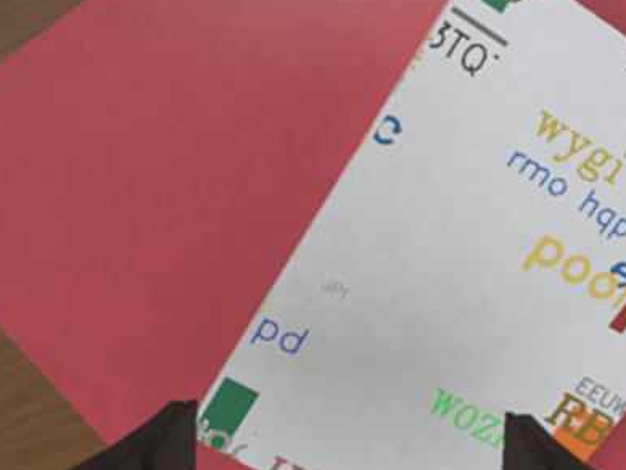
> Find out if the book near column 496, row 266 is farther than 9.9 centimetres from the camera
Yes.
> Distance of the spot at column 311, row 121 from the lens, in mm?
~214 millimetres.
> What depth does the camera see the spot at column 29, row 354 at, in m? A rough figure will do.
~0.24 metres.
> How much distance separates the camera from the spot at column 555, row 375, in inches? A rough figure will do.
~9 inches.
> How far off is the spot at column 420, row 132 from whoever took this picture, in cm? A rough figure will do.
~20 centimetres.
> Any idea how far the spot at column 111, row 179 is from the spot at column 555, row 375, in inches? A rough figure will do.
~6 inches.
